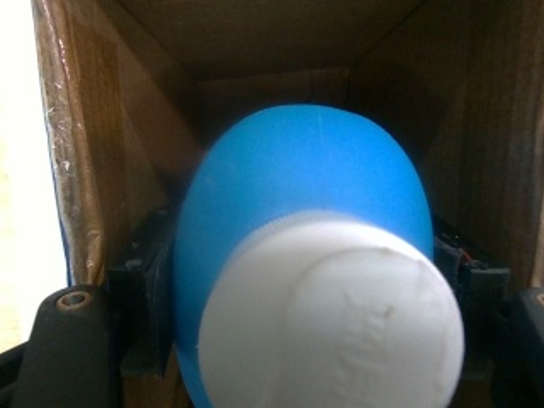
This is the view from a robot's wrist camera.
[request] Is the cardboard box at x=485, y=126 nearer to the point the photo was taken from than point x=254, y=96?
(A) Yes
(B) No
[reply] A
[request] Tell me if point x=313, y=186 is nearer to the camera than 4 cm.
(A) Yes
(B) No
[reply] B
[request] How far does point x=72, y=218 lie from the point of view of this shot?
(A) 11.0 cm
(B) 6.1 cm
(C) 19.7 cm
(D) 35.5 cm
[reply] B
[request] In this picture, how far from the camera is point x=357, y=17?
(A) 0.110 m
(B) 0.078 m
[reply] A
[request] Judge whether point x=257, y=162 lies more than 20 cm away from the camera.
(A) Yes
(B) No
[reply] B
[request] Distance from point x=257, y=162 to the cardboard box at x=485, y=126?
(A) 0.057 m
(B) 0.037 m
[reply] A
